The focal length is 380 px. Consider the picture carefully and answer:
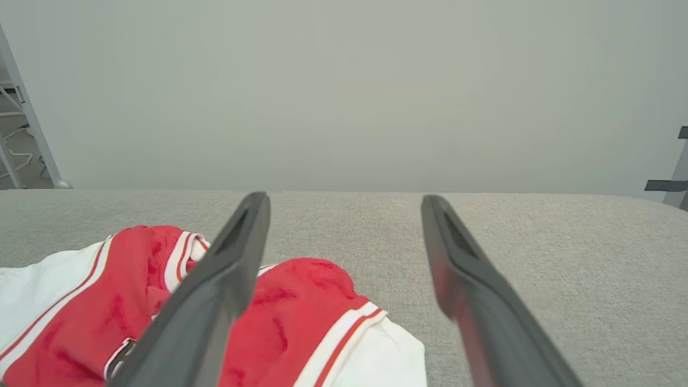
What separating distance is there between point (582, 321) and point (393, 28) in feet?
1.48

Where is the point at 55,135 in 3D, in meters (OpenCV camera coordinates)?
(-0.593, -0.119, 0.749)

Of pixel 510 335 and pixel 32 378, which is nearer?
pixel 510 335

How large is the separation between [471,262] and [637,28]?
635mm

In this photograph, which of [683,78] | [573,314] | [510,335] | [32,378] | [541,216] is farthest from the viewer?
[683,78]

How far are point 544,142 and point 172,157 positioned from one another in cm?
66.9

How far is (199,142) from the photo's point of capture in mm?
707

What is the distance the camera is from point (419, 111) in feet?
2.03

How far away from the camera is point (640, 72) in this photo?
21.66 inches

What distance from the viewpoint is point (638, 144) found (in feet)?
1.98

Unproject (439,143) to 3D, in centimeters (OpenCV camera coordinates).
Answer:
(16.0, -8.4, 64.2)

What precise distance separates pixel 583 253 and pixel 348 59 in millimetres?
416

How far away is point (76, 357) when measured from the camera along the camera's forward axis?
9.57 inches

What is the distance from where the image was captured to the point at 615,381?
242mm

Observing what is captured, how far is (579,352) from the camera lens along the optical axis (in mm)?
261

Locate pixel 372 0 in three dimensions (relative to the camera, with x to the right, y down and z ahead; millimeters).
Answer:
(43, -285, 546)

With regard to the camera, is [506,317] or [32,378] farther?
[32,378]

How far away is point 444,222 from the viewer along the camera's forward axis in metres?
0.09

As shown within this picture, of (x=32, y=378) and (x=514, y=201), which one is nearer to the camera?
(x=32, y=378)

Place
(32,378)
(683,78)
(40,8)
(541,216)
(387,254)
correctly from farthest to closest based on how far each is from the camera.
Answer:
1. (40,8)
2. (683,78)
3. (541,216)
4. (387,254)
5. (32,378)

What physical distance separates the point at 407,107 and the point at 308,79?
6.70 inches

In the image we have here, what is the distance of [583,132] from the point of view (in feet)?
1.98
